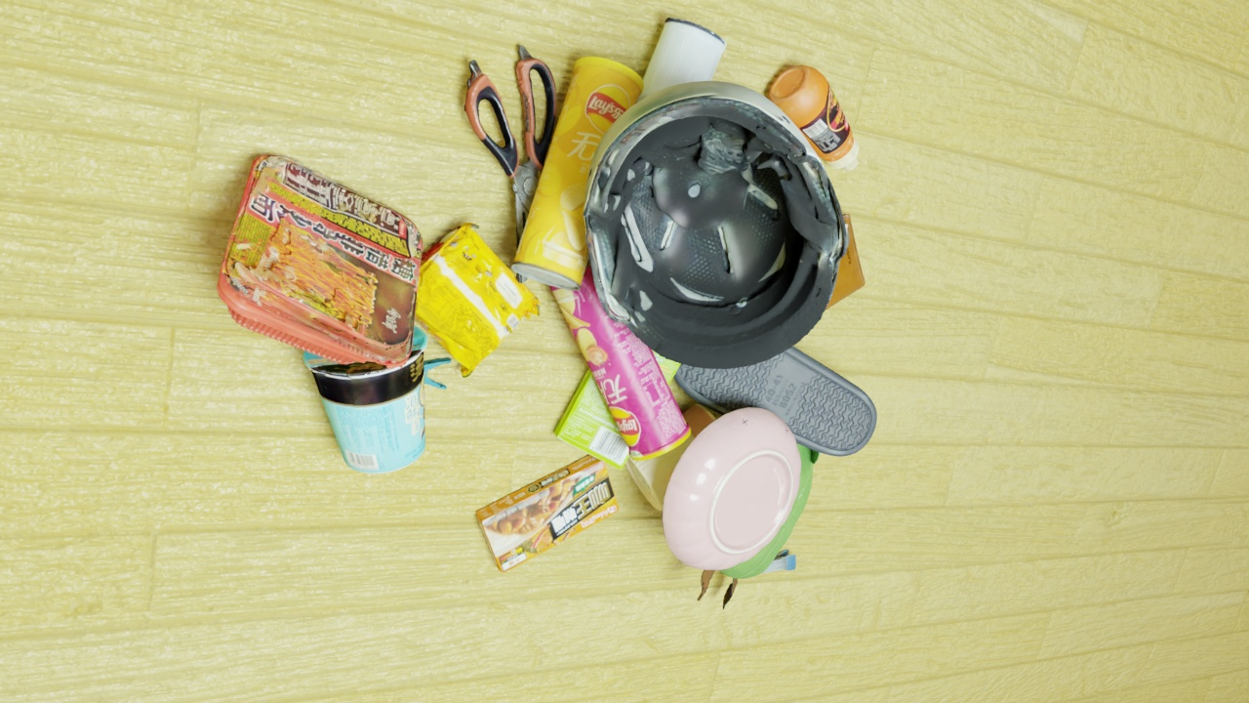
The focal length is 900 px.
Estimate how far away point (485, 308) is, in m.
0.863
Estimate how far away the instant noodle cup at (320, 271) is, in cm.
76.9
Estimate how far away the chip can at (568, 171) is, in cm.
85.9
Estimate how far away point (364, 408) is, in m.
0.792
